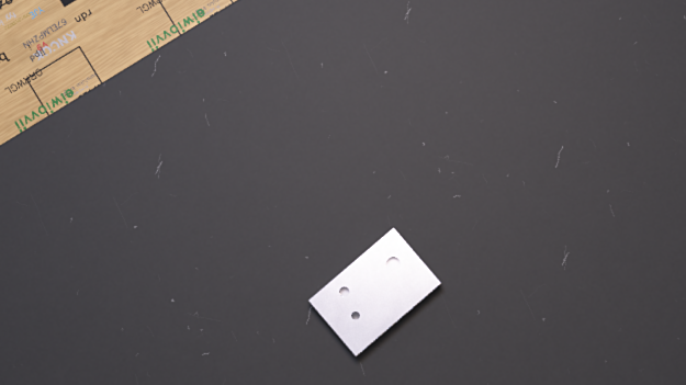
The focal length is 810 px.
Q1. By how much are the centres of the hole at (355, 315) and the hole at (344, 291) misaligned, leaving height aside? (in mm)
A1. 19

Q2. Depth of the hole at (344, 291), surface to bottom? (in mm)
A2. 5

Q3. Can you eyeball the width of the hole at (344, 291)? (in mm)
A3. 8

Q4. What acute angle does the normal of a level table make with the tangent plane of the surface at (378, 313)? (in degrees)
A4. 90

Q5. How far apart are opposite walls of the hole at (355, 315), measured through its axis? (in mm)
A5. 6

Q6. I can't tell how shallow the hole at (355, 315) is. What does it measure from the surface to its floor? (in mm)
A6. 9

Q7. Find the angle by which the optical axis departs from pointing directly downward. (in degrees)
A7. 9

